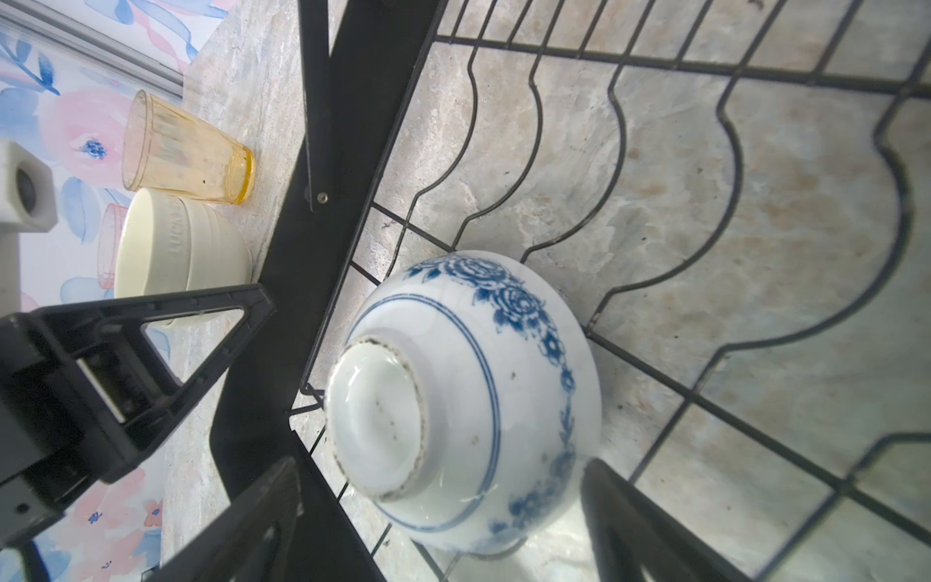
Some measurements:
[request] When laying out callouts, which side of the yellow tumbler located at (185, 151), left or right, is nearer the gripper?
[reply] right
[request] Poking the cream bowl located at (181, 252) so it moves away from the image's vertical centre line: left or right side?
[reply] right
